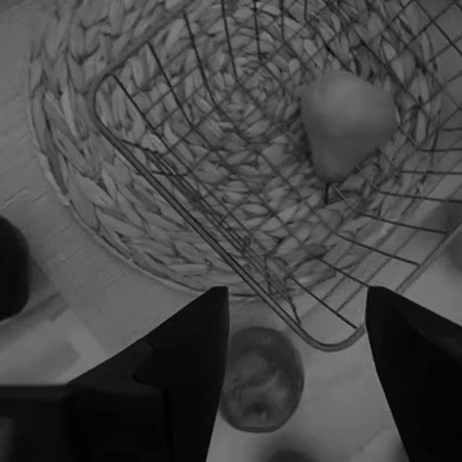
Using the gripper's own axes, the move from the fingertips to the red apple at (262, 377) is 12 mm left, 156 mm down and 165 mm forward.
